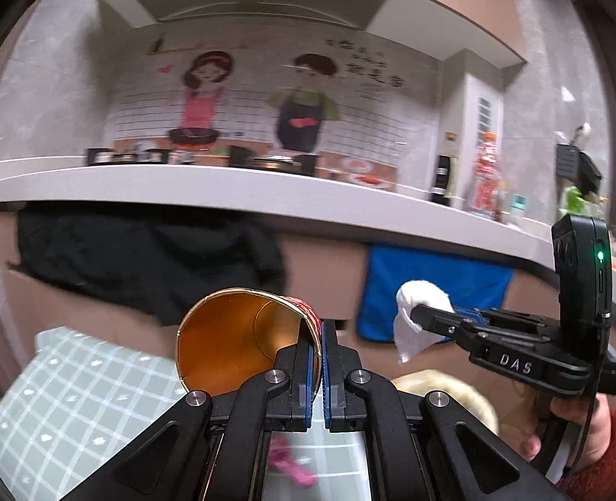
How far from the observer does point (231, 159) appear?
1.666 feet

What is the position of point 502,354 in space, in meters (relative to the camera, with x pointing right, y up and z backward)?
(0.104, -0.055, -0.098)

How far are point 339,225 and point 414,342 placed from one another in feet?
0.676

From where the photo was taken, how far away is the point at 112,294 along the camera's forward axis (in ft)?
1.100

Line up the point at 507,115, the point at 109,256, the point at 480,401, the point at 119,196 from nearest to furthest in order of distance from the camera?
the point at 119,196, the point at 109,256, the point at 480,401, the point at 507,115

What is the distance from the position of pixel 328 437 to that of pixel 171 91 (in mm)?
1125

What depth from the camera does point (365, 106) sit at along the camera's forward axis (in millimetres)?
825

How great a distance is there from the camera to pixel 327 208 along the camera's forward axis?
32.5 cm

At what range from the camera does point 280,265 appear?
339 millimetres

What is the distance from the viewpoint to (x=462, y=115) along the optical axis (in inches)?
27.28

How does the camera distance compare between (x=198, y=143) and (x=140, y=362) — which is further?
(x=198, y=143)

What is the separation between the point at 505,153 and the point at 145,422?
1.230 meters

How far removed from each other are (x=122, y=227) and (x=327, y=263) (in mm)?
320

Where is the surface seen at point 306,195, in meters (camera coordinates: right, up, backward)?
(-0.002, 0.069, -0.317)

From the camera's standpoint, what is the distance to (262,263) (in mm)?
329

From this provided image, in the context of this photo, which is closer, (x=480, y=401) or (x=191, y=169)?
(x=191, y=169)

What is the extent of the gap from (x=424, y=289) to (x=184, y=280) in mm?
320

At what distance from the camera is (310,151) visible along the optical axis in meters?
0.860

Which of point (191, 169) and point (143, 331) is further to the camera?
point (143, 331)

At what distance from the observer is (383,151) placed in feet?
2.891

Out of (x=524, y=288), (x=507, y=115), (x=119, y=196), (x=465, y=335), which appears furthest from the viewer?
(x=507, y=115)

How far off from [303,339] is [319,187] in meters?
0.245

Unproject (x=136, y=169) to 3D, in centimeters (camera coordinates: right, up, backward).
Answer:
(-23.5, 11.3, -27.9)
